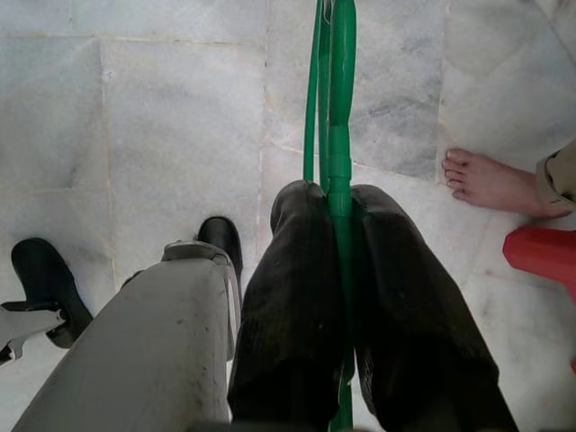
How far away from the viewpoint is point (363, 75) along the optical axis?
0.629m

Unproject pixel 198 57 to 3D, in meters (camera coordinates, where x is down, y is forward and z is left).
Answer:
(-0.256, 0.593, 0.149)

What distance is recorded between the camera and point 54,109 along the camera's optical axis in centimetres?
57.8

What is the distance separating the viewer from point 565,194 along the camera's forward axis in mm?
479

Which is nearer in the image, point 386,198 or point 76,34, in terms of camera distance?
point 386,198

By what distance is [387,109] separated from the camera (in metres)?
0.638

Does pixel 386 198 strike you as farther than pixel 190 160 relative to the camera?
No

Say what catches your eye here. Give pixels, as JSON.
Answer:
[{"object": "green hanger", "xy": [336, 107]}]

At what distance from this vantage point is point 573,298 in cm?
59.3

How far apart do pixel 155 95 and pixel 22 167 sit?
24.2 centimetres

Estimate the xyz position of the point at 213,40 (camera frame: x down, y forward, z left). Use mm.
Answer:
(-282, 593, 124)

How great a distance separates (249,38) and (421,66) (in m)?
0.306

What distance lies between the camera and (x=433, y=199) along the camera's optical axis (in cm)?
66.0

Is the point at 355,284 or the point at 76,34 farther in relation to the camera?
the point at 76,34

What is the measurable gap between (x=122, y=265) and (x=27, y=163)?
221 mm

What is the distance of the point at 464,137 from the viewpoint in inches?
26.01

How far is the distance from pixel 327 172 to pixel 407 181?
60.2cm

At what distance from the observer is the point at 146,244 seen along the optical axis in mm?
613
